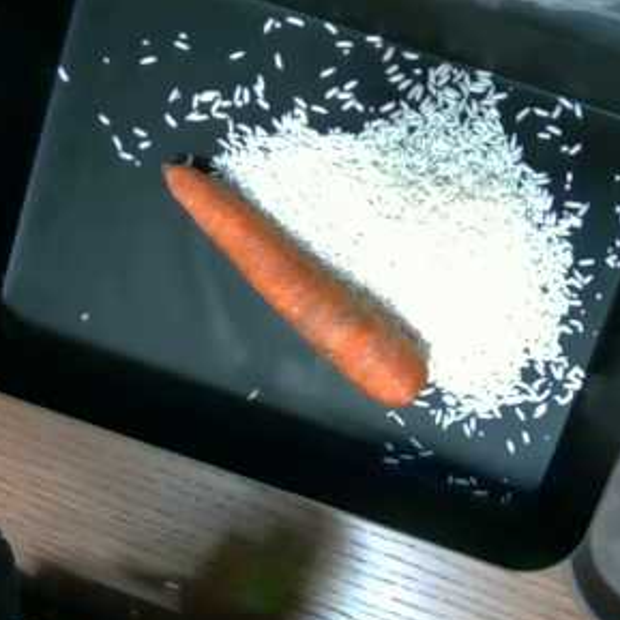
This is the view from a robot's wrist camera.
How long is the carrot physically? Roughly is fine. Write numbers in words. Thirteen centimetres
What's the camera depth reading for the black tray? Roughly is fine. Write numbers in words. Thirty centimetres
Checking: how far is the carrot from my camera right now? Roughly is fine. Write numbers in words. Twenty-seven centimetres
